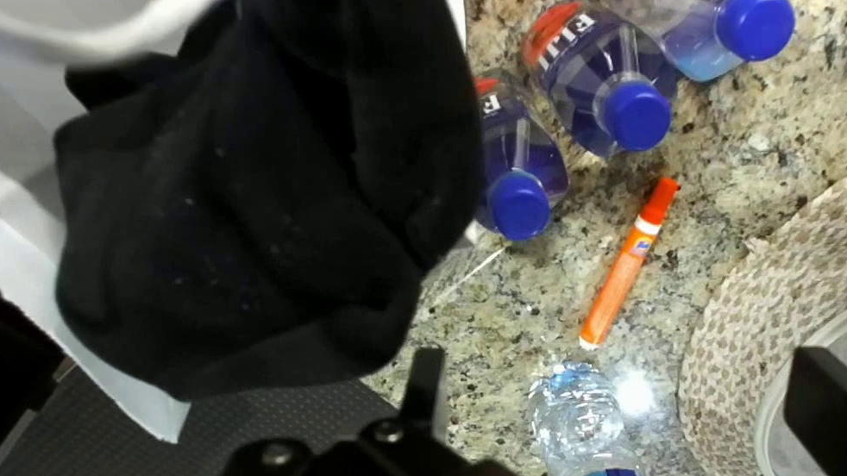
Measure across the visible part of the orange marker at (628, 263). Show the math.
Actual span ≈ 13.0 cm
Endpoints: (584, 349), (672, 179)
Apparent span = √((672 - 584)² + (349 - 179)²) = 191 px
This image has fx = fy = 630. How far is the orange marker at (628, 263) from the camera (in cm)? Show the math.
Distance = focal length × actual span / apparent span = 630 × 13.0 / 191 = 42.9 cm
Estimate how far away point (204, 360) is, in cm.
15.0
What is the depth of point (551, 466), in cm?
42.4
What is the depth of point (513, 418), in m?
0.50
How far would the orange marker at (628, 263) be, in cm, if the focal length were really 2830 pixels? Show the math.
Distance = focal length × actual span / apparent span = 2830 × 13.0 / 191 = 192.6 cm
